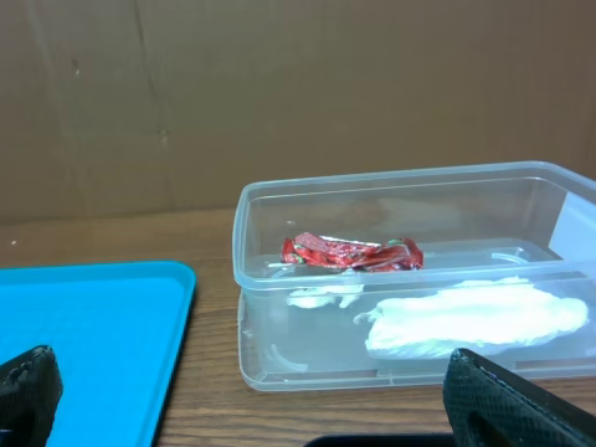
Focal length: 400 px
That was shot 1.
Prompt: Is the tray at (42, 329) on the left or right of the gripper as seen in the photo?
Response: Left

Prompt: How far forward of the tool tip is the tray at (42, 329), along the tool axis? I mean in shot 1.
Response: 249 millimeters

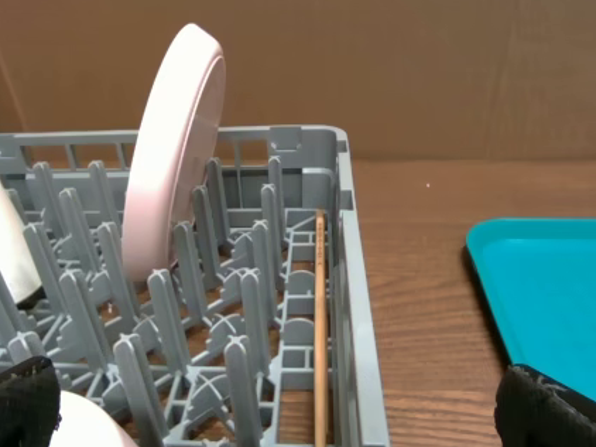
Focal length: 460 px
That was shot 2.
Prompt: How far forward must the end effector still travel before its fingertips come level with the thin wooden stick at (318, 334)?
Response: 163 millimeters

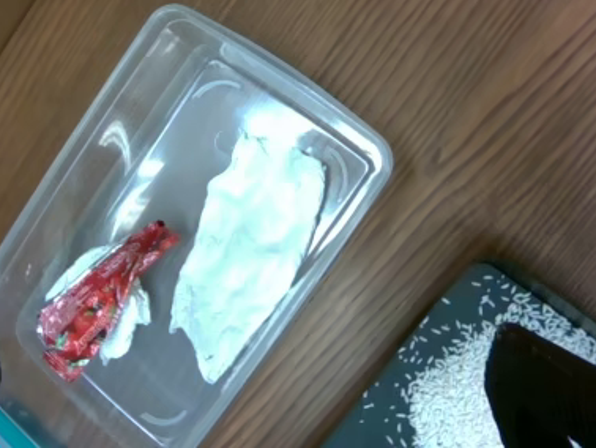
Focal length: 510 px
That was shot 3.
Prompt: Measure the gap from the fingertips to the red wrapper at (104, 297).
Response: 331 millimeters

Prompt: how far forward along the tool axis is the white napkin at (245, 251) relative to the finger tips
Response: 265 millimeters

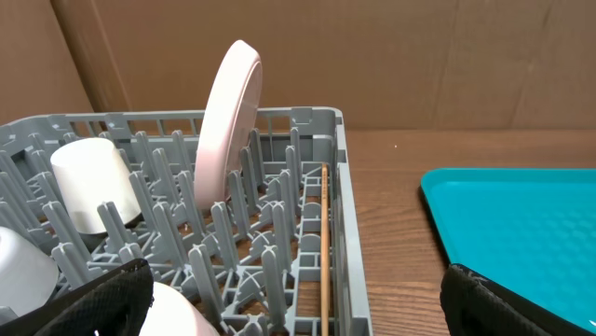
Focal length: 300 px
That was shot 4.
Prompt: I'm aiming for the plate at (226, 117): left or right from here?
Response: Left

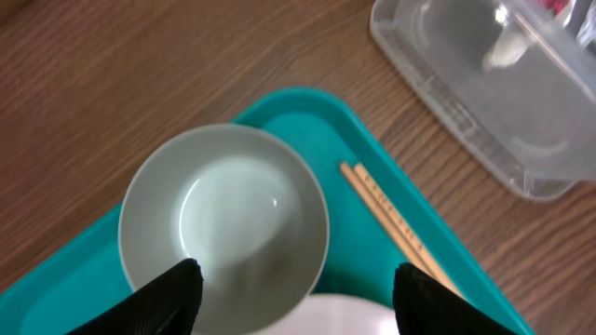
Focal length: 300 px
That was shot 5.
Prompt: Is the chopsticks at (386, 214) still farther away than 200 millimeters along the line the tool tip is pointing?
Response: No

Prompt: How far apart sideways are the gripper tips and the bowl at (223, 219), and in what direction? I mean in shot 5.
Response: Left 53 millimeters

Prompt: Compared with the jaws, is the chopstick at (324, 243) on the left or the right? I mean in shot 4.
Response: Right

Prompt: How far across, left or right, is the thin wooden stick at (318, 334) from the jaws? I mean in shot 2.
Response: Right 25 millimeters

